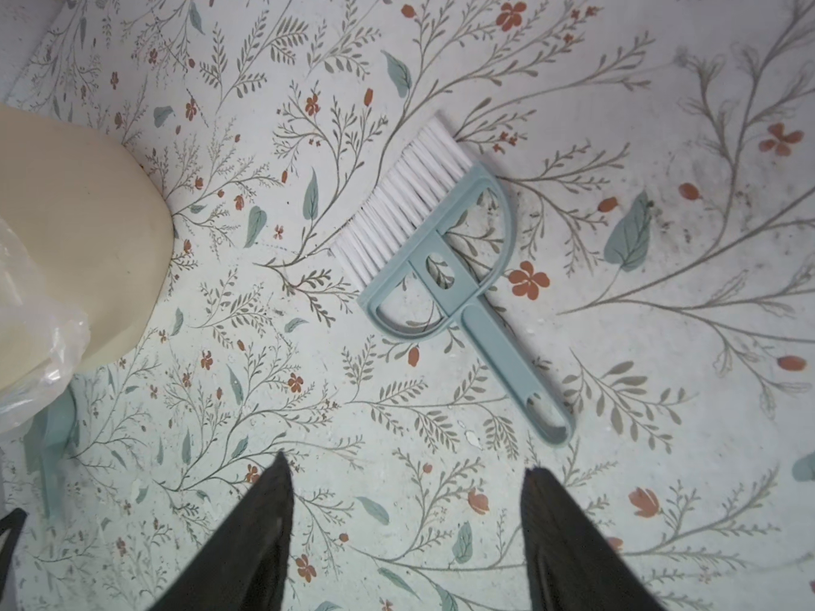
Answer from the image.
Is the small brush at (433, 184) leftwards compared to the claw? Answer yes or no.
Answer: No
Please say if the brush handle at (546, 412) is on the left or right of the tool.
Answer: Right
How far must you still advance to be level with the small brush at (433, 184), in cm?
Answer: 16 centimetres
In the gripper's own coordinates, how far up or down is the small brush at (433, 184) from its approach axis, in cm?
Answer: Up by 2 centimetres
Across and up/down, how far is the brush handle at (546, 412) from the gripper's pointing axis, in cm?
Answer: Right by 7 centimetres, down by 7 centimetres
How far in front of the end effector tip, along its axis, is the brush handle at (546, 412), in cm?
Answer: 9 centimetres
